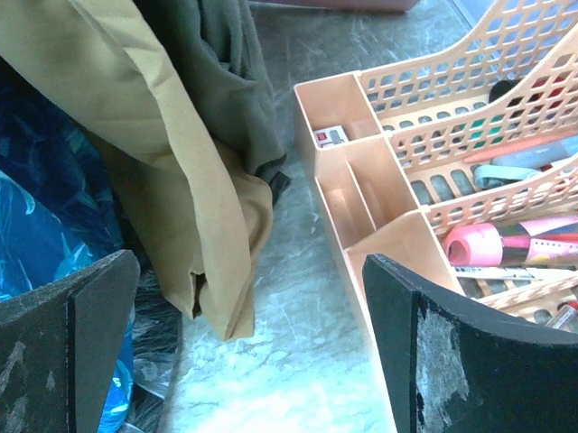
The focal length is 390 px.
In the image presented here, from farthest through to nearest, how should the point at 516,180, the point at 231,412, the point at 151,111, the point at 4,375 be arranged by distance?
the point at 516,180, the point at 231,412, the point at 151,111, the point at 4,375

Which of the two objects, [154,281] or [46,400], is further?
[154,281]

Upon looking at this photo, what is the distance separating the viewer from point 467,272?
14.26 inches

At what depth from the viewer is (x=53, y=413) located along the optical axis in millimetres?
87

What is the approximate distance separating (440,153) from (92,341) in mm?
402

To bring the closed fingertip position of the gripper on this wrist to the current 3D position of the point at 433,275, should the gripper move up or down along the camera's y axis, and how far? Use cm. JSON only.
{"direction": "down", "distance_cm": 2.9}

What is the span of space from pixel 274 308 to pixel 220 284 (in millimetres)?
114

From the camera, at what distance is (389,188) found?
0.357 metres

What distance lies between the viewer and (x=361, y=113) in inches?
15.59

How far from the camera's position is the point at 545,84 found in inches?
14.51

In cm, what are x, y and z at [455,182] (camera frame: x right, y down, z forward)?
(17.8, -3.6, 43.1)

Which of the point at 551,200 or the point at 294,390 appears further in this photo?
the point at 551,200

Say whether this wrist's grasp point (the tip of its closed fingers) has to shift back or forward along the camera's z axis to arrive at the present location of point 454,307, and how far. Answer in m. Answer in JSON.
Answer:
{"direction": "back", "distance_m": 0.059}

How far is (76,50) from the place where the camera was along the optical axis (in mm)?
188

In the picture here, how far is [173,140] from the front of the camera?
19.1 centimetres

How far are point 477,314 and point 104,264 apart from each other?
10.6 centimetres

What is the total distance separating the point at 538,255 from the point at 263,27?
441 mm

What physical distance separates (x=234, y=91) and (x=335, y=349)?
24.1 cm

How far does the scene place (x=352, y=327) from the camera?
1.206 feet

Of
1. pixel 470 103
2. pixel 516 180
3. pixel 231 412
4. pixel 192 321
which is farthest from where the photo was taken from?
pixel 470 103

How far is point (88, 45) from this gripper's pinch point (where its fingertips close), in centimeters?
14.0

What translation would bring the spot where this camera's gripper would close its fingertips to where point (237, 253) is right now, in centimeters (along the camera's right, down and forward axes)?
(-2.3, 0.9, 13.2)

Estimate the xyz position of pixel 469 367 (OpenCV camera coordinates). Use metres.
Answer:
(0.033, 0.028, 0.075)

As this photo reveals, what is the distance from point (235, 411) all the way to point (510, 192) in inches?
11.93

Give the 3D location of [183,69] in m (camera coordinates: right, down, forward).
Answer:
(-0.061, -0.084, 0.220)

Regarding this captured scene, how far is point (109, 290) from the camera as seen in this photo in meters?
0.118
